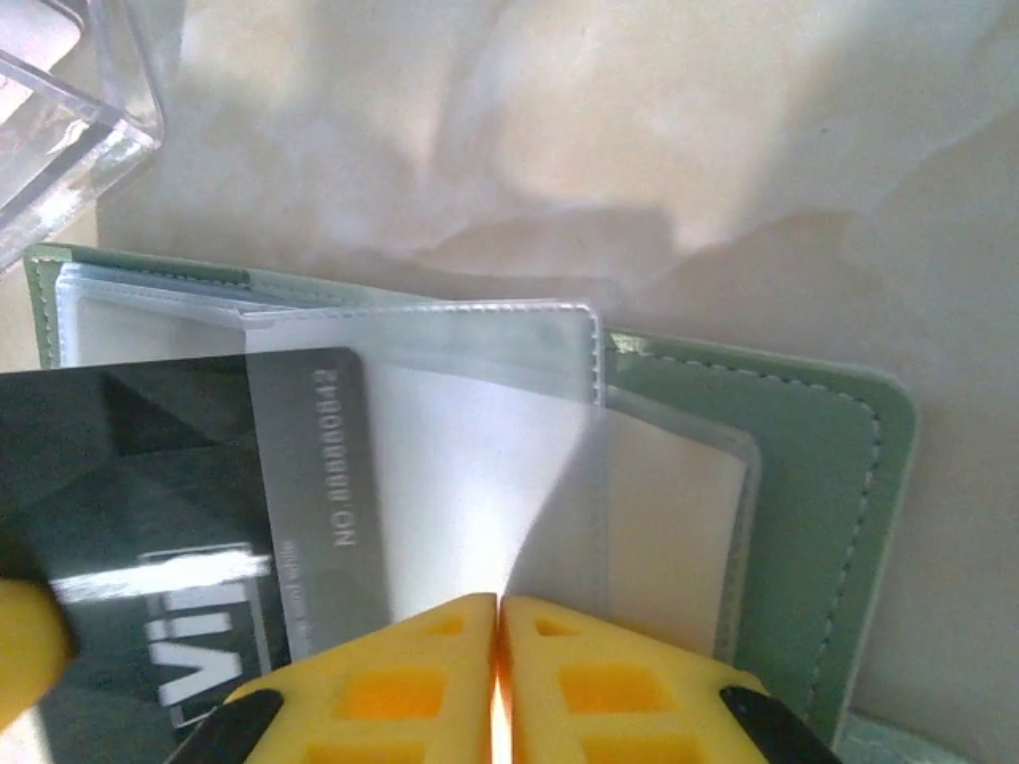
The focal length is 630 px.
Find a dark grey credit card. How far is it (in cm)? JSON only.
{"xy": [193, 502], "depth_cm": 9.2}
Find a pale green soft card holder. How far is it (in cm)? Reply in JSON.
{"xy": [833, 428], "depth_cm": 7.0}
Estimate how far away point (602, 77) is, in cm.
7.7
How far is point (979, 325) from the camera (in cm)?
6.3
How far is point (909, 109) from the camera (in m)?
0.063
